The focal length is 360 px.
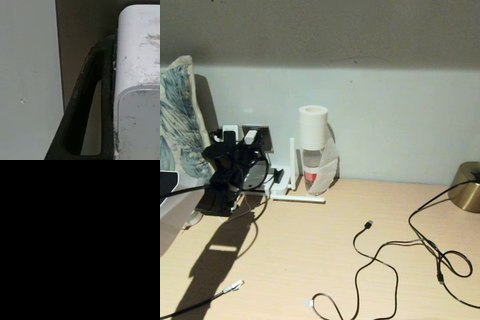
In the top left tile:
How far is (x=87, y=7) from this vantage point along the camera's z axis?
0.396ft

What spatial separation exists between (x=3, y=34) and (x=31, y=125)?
47 millimetres

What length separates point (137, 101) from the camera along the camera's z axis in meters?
0.09

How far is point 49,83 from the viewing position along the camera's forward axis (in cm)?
15.3

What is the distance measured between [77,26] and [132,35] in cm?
2.8

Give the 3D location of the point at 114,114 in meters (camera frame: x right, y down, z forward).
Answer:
(0.009, 0.009, 0.090)

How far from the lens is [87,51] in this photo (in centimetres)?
13.1

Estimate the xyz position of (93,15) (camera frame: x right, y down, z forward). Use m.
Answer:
(0.005, -0.022, 0.122)

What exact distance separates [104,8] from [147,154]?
0.05 m

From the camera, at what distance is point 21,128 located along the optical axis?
0.562ft

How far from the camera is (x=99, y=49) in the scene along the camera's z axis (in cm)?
11.7

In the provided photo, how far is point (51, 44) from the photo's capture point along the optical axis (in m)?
0.14

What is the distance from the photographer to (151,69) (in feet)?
0.29

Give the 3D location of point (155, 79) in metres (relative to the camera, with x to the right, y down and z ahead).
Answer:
(0.019, 0.000, 0.086)

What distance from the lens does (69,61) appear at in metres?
0.14
